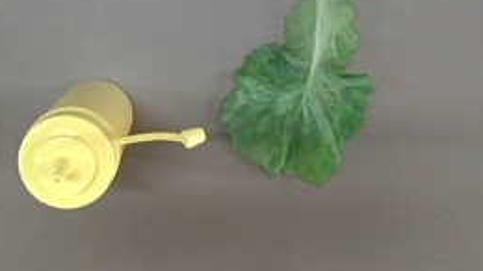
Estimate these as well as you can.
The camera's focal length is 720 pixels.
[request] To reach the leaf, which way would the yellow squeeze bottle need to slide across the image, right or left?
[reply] right
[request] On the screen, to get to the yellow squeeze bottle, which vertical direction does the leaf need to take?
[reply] down
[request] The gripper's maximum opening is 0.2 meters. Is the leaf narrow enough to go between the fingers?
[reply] yes
